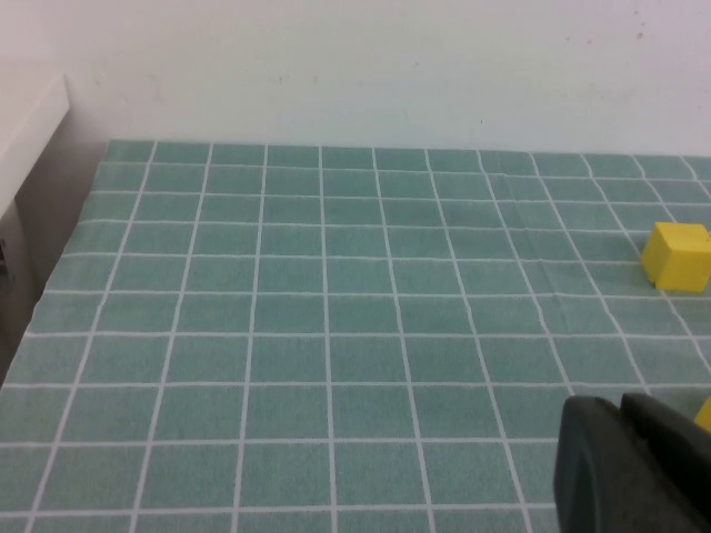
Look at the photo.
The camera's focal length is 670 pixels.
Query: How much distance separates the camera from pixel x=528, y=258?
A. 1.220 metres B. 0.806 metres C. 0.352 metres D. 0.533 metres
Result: D. 0.533 metres
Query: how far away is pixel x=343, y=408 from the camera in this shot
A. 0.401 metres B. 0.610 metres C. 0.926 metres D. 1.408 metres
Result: A. 0.401 metres
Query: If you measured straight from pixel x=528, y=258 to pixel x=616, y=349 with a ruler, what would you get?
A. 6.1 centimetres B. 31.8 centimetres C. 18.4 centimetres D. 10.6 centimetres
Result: D. 10.6 centimetres
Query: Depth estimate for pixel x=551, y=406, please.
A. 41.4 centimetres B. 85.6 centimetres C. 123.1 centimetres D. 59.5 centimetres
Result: A. 41.4 centimetres
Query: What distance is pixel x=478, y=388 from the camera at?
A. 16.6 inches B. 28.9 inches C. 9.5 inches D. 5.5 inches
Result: A. 16.6 inches
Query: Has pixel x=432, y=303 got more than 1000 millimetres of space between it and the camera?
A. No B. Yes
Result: A. No
